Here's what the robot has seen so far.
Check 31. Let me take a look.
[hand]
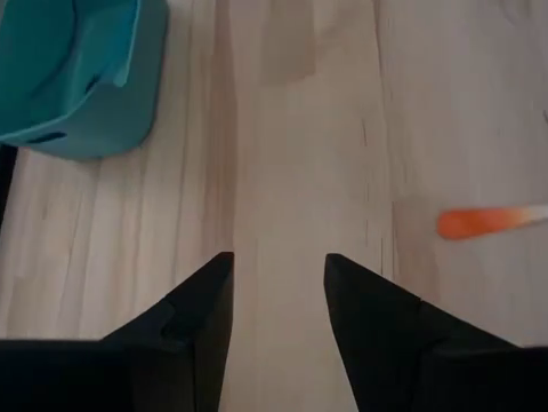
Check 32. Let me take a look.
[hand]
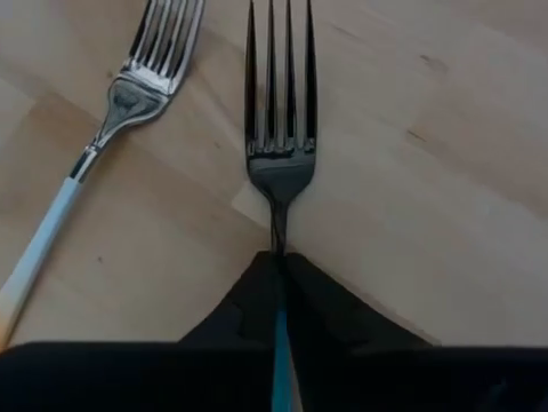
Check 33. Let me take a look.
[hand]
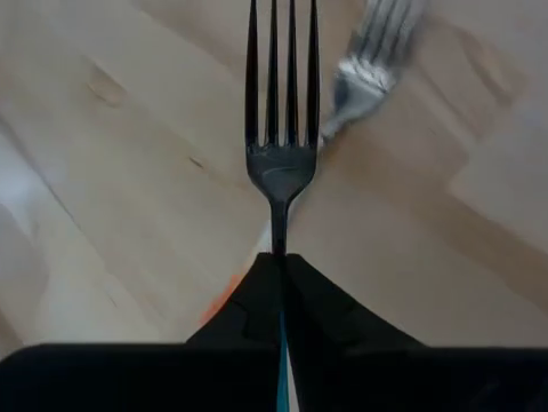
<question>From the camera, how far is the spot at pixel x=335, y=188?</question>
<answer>15 centimetres</answer>
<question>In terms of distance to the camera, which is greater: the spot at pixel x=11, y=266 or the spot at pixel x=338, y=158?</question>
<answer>The spot at pixel x=11, y=266</answer>
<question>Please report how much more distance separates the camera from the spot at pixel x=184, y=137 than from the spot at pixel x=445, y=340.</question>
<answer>6 centimetres</answer>
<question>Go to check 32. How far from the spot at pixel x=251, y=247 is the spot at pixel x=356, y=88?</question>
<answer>5 centimetres</answer>
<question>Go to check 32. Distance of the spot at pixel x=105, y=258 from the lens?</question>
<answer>10 centimetres</answer>
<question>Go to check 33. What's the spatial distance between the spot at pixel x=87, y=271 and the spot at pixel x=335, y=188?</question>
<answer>17 centimetres</answer>
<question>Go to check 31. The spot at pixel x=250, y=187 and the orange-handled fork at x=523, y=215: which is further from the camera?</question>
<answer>The spot at pixel x=250, y=187</answer>
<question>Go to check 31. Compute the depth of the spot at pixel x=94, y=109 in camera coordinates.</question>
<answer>26 centimetres</answer>
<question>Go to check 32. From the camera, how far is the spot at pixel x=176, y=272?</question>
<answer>10 centimetres</answer>
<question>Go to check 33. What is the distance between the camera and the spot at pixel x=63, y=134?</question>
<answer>24 centimetres</answer>
